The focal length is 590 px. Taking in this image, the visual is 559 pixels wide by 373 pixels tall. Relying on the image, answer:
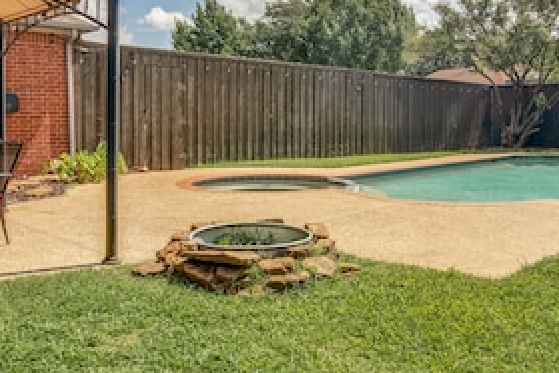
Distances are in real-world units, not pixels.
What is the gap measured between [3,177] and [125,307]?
2475 millimetres

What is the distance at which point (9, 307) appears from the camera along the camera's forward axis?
3.54 meters

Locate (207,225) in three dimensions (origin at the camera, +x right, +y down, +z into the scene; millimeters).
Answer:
(-593, 303, 4900)

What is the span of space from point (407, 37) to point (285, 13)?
6.83 meters

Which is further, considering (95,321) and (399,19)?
(399,19)

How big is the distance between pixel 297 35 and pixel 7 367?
28.4m

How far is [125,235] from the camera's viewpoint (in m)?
5.61

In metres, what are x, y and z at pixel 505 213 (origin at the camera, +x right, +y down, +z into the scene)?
(2.51, 0.28, 6.68)

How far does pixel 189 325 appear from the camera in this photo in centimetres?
329

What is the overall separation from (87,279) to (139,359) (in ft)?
4.62

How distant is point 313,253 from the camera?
4407mm

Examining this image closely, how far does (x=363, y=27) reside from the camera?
94.9 ft

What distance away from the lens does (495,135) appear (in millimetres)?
19238

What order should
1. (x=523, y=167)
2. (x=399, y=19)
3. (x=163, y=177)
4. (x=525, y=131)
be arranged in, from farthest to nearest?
1. (x=399, y=19)
2. (x=525, y=131)
3. (x=523, y=167)
4. (x=163, y=177)

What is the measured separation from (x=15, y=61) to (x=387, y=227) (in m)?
6.34

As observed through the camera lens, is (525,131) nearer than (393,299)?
No

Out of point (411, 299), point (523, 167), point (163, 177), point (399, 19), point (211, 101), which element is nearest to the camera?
point (411, 299)

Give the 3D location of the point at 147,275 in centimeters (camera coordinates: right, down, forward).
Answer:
(-94, 61, 425)

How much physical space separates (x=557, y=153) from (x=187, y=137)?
10785 millimetres

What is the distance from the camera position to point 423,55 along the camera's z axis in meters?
19.7

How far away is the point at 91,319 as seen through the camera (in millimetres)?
3346

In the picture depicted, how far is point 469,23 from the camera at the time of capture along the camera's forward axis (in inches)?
657
